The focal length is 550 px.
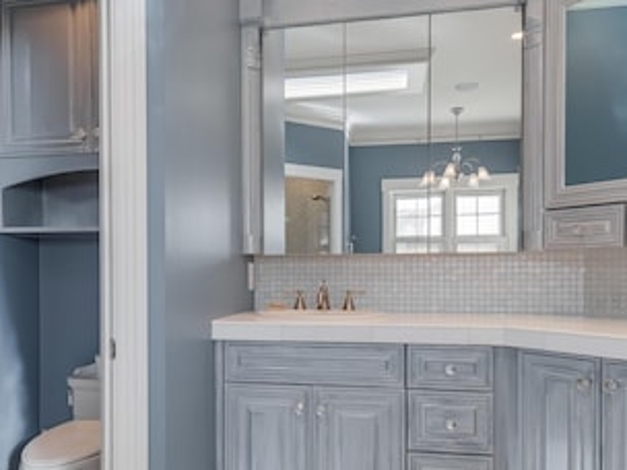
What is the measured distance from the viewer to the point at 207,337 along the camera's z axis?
1.91 meters

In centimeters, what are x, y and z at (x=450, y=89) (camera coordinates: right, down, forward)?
(55, -58, 230)

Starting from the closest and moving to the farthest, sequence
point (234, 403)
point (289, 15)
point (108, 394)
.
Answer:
point (108, 394)
point (234, 403)
point (289, 15)

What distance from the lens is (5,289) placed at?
2.48 m

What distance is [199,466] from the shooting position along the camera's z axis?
179 cm

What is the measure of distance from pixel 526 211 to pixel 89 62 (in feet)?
6.34

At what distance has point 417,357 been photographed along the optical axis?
1.86 metres

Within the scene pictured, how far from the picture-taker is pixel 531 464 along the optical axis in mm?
1734

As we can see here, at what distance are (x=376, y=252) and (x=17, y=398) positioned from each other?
183 centimetres

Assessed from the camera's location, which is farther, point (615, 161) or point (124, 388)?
point (615, 161)

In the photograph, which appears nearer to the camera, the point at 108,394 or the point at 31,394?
the point at 108,394

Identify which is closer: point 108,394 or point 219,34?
point 108,394

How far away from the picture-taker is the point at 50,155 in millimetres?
2409

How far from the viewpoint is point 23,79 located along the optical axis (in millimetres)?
2426

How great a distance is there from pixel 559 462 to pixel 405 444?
47 centimetres

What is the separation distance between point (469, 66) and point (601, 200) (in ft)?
2.42

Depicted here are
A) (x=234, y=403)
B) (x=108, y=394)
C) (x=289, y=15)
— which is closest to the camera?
(x=108, y=394)

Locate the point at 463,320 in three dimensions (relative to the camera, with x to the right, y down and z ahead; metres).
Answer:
(0.54, 0.32, 2.04)

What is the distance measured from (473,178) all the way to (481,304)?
1.87 ft

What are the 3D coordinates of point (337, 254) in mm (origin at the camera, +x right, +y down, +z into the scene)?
(93, 90, 2361)

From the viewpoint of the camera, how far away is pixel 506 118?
224 centimetres

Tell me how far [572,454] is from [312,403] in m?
0.81

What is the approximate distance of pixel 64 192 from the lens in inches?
106
